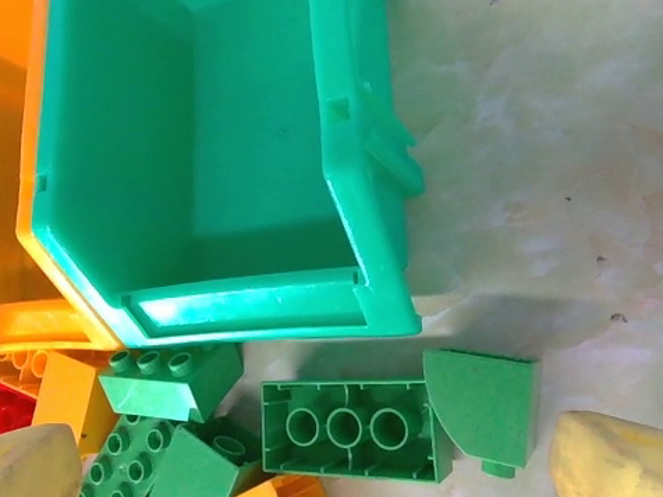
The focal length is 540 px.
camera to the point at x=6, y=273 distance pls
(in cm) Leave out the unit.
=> 28.9
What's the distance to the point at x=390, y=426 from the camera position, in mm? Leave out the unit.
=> 186
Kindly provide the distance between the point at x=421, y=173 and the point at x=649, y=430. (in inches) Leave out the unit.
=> 5.3
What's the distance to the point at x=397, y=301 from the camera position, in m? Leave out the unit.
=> 0.165
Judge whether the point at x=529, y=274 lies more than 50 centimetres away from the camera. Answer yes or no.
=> no
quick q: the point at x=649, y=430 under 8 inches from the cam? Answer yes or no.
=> yes
